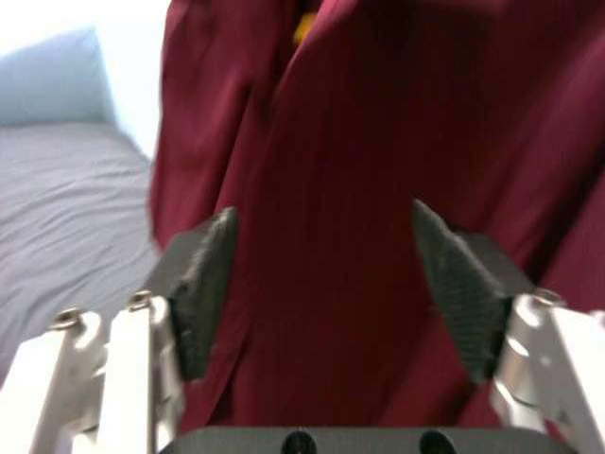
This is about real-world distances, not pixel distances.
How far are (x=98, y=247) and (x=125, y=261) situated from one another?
3.07 inches

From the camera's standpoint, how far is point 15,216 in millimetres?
795

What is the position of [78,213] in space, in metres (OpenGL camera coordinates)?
(-0.611, 0.031, -0.849)

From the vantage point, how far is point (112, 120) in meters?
1.31

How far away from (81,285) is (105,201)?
28.0 centimetres

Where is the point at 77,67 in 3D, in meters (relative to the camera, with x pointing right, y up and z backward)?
(-0.867, 0.469, -1.193)

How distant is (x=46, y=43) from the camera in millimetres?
1109

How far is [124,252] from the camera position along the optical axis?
791mm

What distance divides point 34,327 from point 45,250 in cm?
18.3

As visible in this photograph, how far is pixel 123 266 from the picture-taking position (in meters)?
0.76

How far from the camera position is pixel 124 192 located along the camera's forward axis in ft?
3.19

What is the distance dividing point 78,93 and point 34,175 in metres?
0.42

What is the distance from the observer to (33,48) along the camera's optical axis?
1090mm

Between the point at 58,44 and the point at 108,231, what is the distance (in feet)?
2.32

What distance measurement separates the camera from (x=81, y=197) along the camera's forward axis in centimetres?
89.9

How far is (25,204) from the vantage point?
0.82m

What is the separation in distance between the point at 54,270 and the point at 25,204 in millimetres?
245

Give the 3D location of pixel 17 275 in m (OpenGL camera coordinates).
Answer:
(-0.633, -0.081, -0.686)
